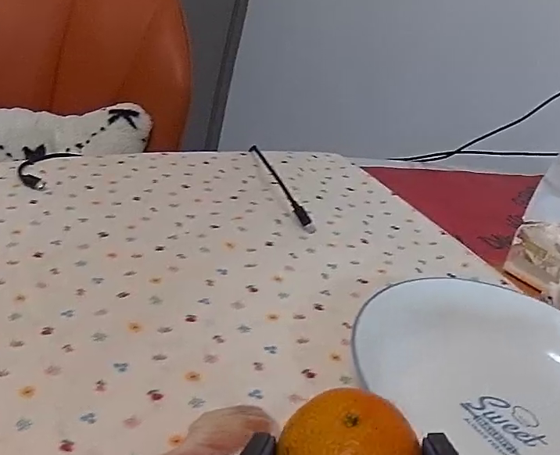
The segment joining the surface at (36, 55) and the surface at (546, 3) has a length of 35.2 inches.
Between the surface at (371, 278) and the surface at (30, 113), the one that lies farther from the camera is the surface at (30, 113).
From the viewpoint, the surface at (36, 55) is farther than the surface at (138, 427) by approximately 24.5 inches.
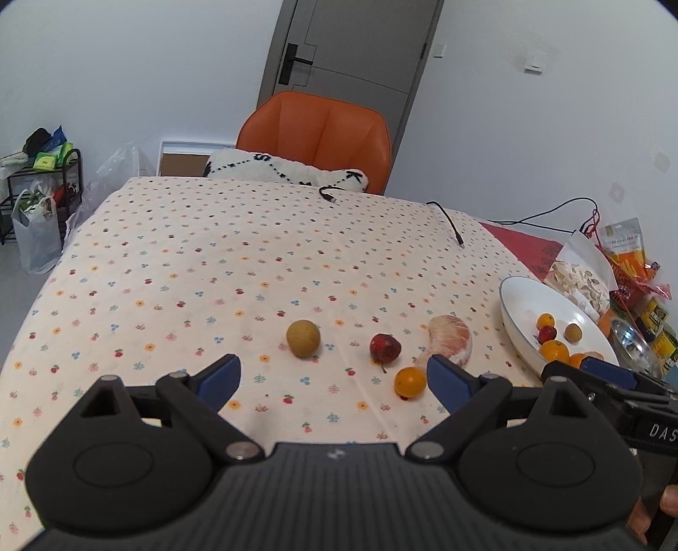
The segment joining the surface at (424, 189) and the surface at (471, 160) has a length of 14.5 inches.
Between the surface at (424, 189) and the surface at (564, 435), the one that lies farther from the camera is the surface at (424, 189).
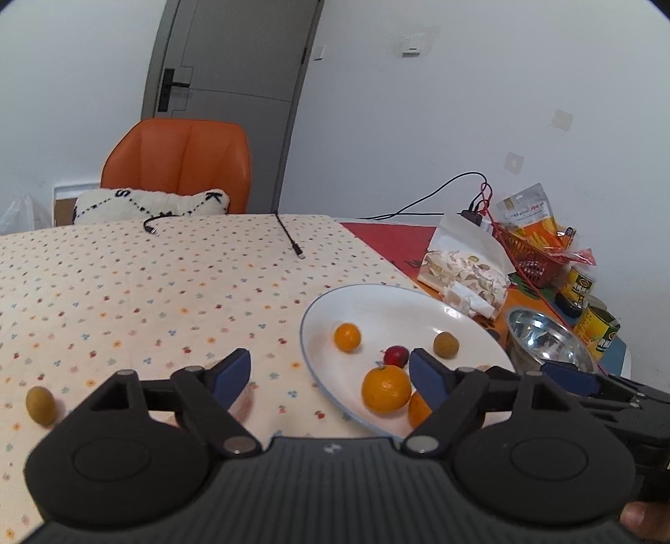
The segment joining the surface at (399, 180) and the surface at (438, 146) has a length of 8.3 inches.
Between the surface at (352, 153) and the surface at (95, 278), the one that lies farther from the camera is the surface at (352, 153).
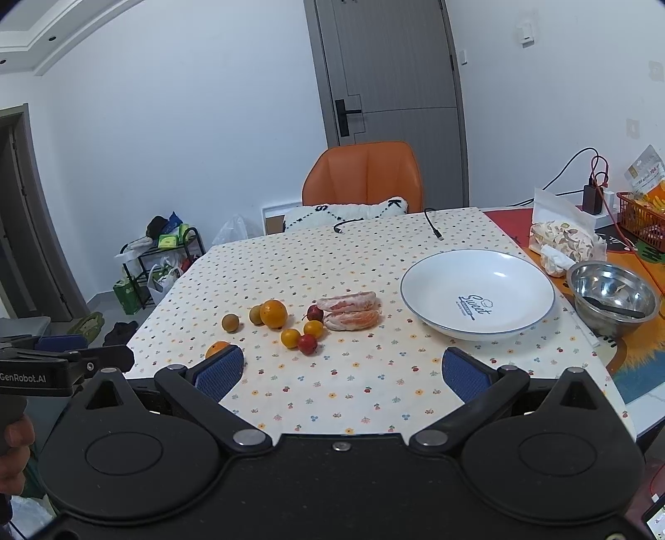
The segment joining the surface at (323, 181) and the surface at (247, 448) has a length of 47.3 inches.
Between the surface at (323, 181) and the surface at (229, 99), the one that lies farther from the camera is the surface at (229, 99).
